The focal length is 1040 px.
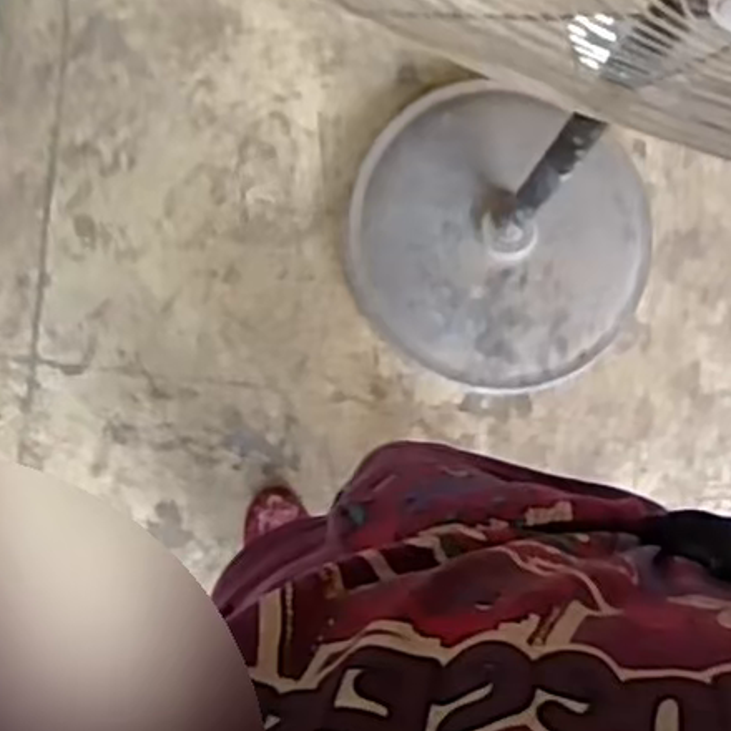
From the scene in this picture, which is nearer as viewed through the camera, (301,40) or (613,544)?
(613,544)

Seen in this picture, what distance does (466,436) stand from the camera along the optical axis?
1.430 m

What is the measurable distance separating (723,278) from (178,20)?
2.656 ft

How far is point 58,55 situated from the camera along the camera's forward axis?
1437 mm

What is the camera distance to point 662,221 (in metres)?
1.462

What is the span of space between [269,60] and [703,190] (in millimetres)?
619

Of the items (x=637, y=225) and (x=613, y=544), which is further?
(x=637, y=225)

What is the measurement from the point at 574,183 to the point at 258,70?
445 mm

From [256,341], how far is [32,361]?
0.286m

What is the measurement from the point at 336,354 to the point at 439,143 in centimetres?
30.7

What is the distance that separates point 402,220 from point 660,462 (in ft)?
1.609

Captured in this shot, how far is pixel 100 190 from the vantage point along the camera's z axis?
1.429 meters

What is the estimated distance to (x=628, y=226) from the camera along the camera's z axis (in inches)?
56.64

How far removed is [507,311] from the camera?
1.399 m

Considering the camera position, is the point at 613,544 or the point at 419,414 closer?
the point at 613,544

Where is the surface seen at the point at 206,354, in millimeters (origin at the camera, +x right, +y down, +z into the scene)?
(-207, -11, 1418)

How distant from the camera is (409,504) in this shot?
1.588 feet

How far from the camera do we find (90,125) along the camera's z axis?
1433 mm

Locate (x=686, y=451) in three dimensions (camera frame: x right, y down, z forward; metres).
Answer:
(0.458, 0.120, 1.443)

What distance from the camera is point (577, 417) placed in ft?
4.686

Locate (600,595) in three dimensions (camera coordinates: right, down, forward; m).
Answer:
(0.082, 0.080, 0.349)
